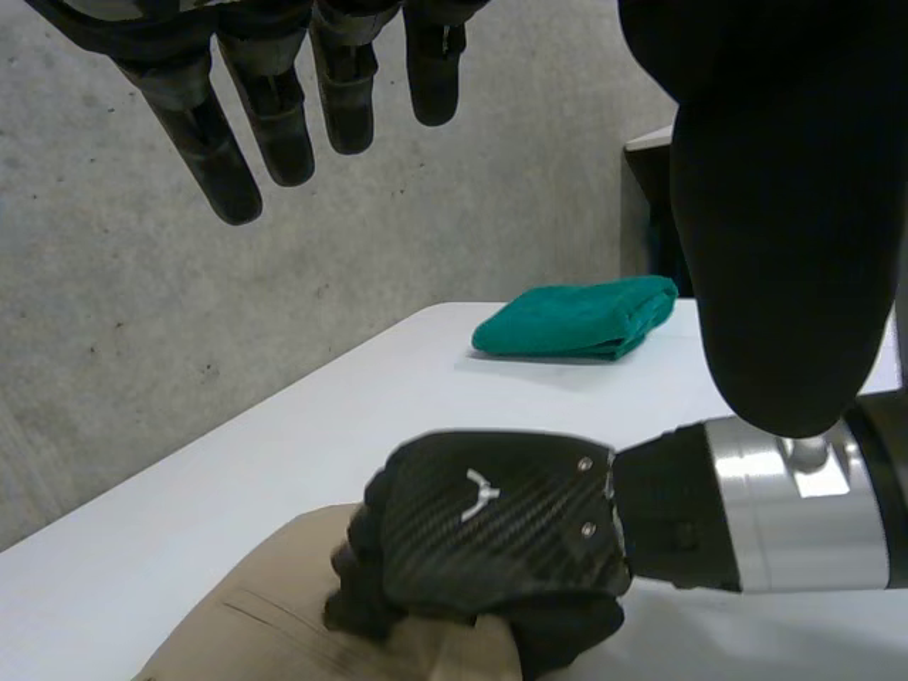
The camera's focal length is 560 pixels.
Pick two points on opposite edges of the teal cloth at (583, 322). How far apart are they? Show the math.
Actual size ~ 23.7 cm
Opposite edges: (475, 334), (669, 313)
Size in pixels = sqrt((669 - 475)**2 + (334 - 313)**2) = 195 px
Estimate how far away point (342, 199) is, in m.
0.869
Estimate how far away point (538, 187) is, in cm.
131.7
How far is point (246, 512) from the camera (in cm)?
50.9
